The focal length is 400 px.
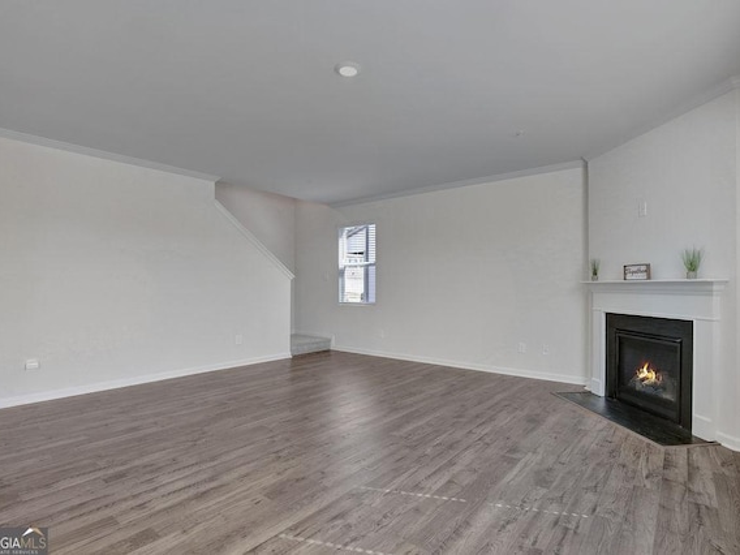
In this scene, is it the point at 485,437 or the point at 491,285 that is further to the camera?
the point at 491,285

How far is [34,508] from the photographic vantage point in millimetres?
2108

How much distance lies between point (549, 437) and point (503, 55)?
2.70 meters

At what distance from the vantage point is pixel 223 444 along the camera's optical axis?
115 inches

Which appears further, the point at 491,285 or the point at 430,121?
the point at 491,285

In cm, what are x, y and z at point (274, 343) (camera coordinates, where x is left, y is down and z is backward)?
(145, 101, -619)

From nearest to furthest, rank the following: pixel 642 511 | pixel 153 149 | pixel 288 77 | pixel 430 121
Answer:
1. pixel 642 511
2. pixel 288 77
3. pixel 430 121
4. pixel 153 149

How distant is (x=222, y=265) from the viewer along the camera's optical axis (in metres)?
5.56

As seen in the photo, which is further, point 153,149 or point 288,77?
point 153,149

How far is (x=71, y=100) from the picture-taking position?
10.5 feet

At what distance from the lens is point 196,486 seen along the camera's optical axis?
2326 millimetres

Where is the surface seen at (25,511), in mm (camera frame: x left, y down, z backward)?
(1730, 1177, -2079)

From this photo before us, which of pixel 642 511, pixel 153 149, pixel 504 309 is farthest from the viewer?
pixel 504 309

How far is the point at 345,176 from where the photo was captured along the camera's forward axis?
208 inches

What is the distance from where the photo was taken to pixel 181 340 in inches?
203

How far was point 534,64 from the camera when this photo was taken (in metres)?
2.57

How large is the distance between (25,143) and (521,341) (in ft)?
18.8

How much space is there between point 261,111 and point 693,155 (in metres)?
3.48

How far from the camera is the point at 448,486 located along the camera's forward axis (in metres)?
2.28

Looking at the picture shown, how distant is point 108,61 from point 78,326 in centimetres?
290

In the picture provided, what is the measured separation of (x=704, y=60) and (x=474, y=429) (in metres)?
2.99

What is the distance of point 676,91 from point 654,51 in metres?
0.74

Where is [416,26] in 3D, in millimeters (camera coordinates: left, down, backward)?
(-258, -1381, -2210)
